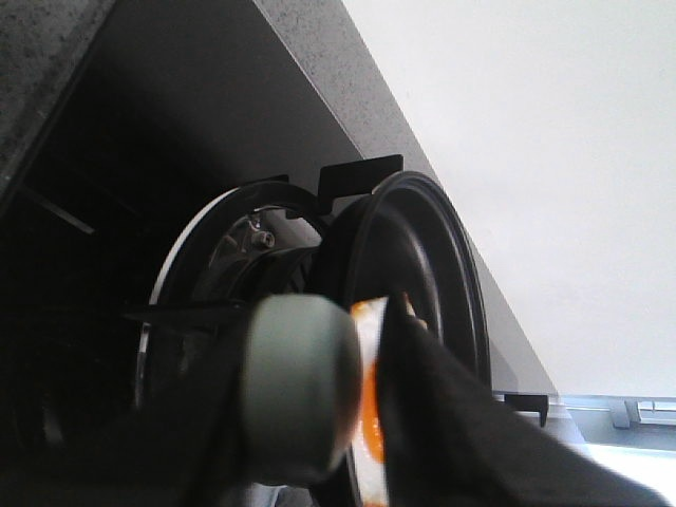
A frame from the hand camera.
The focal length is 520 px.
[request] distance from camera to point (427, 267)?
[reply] ~29.3 centimetres
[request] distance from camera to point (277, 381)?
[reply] ~9.2 centimetres
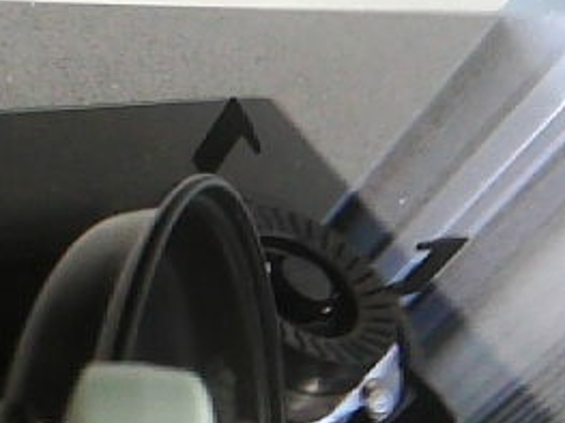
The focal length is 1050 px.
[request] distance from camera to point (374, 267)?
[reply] ~61.3 centimetres
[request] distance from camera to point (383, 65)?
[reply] ~92.1 centimetres
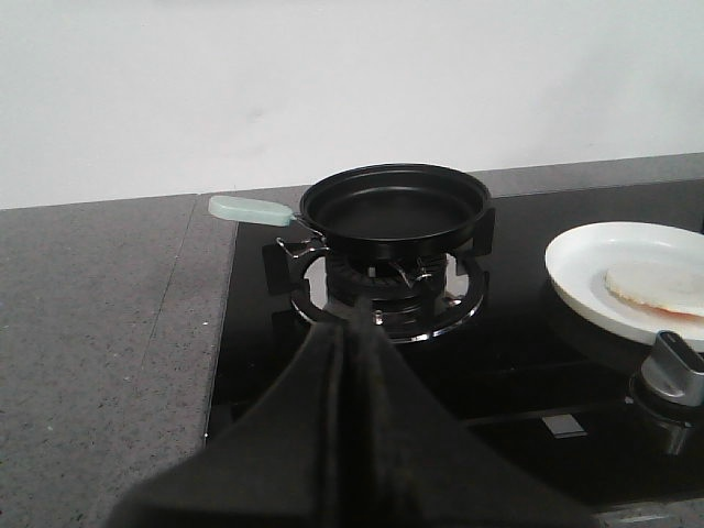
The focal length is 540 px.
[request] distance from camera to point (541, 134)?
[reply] ~75.7 centimetres
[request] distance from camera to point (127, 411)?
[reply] ~38.7 centimetres
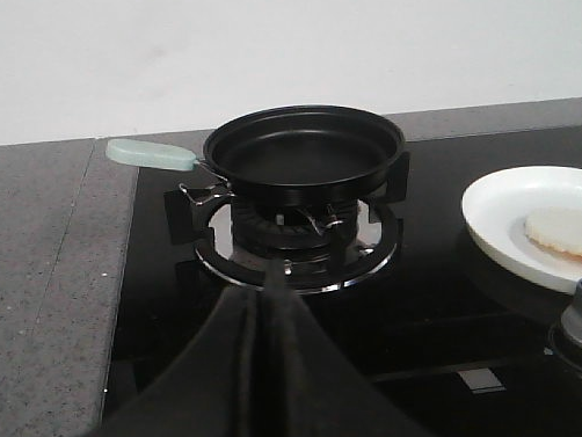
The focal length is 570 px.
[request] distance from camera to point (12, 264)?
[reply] ~48.5 centimetres
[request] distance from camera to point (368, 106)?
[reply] ~76.1 centimetres
